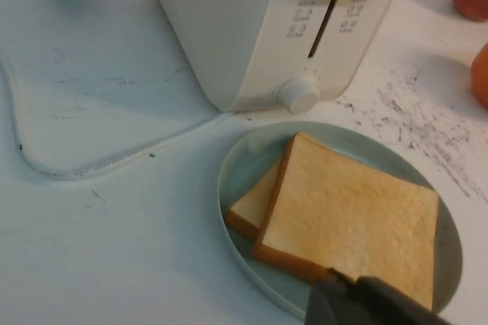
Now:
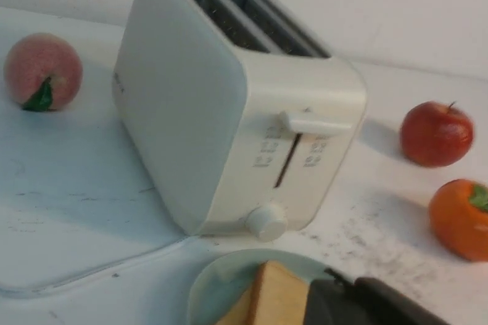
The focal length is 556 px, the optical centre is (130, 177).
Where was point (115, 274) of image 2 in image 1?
[151, 154]
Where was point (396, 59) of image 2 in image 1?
out of view
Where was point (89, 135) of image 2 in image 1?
[122, 16]
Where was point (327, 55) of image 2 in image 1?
out of view
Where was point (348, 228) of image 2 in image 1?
[385, 94]
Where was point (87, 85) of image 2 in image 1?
out of view
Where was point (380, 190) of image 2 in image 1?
[423, 51]
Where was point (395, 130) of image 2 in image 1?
out of view
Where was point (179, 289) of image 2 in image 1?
[212, 164]
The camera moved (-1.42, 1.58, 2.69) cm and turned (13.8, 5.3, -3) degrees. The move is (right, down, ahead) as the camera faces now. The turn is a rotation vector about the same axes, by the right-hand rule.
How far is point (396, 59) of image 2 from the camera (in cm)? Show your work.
Match in image 1: out of view, so can't triangulate
Depth ≈ 94.8 cm
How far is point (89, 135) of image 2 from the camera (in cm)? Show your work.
Match in image 1: (122, 16)
Lens distortion: small
With the camera's turn undone = (122, 16) rotated by (-13.8, -5.3, 3) degrees = (76, 152)
Shift in y = 152 - 135 = 17 px
Pixels from centre = 152 - 177 = -25 px
Depth = (focal length × move down - pixels from centre × move ahead) / shift = (556 × 1.58 - (-25) × 2.69) / 17 = (878.48 - (-67.25)) / 17 = 945.73 / 17 = 55.6 cm
